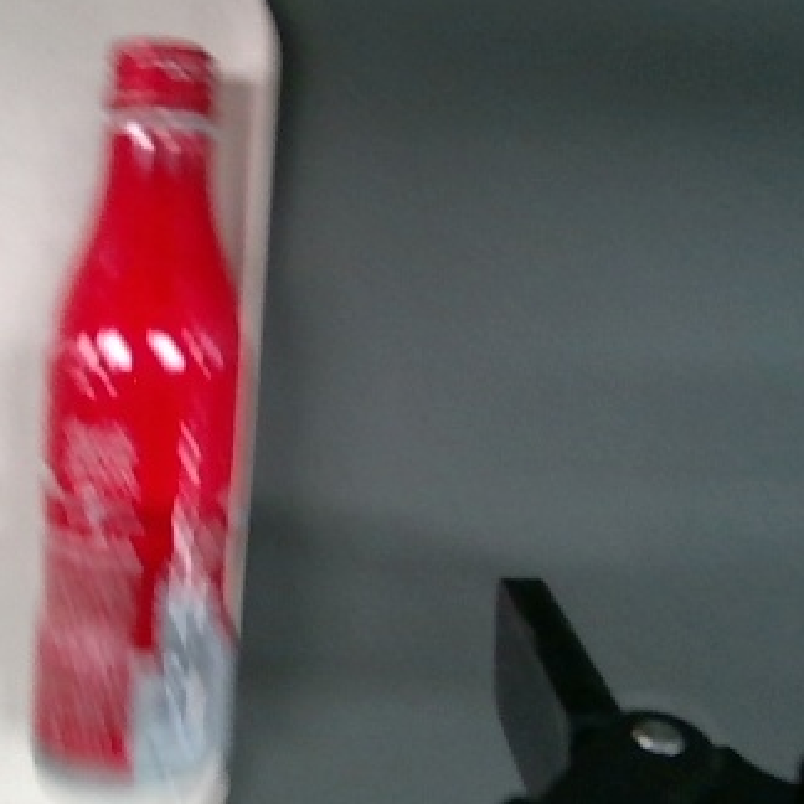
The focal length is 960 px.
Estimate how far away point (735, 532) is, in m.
0.277
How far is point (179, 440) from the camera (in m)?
0.233
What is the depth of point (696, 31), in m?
0.274
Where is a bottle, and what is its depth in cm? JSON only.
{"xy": [135, 651], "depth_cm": 23.2}
